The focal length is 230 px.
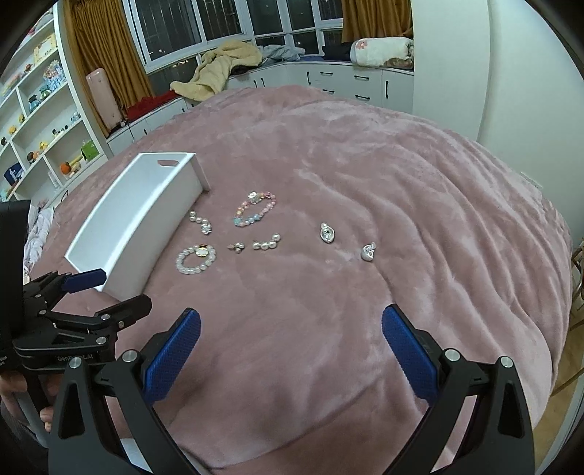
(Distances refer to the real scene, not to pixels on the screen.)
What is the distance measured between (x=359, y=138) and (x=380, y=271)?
35.6 centimetres

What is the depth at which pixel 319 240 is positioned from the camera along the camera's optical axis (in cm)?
31.9

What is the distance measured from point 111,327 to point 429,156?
550 mm

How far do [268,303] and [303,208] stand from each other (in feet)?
0.564

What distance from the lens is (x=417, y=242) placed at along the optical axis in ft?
0.914

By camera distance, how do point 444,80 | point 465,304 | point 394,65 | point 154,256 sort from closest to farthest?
point 465,304, point 154,256, point 444,80, point 394,65

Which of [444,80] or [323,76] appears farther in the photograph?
[323,76]

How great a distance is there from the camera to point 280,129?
555 millimetres

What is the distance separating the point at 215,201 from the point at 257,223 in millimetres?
118

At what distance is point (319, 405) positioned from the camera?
180 millimetres

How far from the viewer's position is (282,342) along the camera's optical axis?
230 millimetres

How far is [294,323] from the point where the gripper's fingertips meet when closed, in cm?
12.5

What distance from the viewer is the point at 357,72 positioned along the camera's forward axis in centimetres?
126.4

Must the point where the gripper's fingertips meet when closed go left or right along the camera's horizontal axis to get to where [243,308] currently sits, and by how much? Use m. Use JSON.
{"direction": "left", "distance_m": 0.062}

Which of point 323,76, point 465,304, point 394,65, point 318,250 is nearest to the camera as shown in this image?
point 465,304

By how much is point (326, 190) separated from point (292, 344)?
0.855 feet

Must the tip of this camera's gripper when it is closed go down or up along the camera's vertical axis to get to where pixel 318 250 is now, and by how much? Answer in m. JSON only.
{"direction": "up", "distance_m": 0.026}

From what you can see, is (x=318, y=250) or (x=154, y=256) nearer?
(x=318, y=250)

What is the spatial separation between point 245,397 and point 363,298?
6.91 inches

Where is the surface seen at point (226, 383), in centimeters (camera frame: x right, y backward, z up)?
(-7.3, -20.7, -15.7)

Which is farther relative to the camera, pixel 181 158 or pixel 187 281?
pixel 181 158

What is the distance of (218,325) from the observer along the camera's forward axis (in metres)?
0.257

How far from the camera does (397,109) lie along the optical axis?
1241 mm

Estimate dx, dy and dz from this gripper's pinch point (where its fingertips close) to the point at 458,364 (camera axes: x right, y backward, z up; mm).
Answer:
(60, 72, -8)

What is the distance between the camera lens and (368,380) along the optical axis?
187 mm

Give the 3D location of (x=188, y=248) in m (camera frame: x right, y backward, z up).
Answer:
(-0.178, -0.356, -0.009)

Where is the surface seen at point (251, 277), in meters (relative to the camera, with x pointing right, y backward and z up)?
(-0.055, -0.296, -0.046)
